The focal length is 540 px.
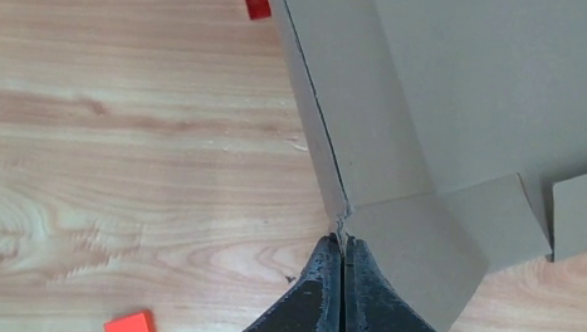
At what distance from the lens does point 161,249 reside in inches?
13.62

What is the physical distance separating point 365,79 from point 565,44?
0.471 ft

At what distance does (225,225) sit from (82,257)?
8.9 cm

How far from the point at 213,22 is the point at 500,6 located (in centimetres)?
19.3

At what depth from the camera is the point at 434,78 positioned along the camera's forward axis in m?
0.353

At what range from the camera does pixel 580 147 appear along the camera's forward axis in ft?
1.121

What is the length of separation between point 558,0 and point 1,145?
0.377 metres

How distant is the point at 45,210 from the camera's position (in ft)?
1.156

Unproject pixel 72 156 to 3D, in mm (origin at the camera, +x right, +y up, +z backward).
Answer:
(-138, 6, -357)

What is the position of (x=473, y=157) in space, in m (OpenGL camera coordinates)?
(0.117, 0.005, -0.345)

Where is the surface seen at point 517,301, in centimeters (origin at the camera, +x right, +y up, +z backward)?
(14.4, -8.7, -33.3)

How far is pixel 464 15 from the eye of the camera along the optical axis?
1.175ft

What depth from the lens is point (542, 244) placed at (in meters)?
0.332

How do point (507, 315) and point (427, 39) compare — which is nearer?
point (507, 315)

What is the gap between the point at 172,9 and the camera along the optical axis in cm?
37.0

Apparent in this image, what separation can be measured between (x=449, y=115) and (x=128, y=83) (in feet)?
0.684

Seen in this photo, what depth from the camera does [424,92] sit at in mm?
352

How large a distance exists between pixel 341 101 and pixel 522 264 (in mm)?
158

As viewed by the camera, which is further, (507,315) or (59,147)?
(59,147)

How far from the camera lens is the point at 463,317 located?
1.091ft
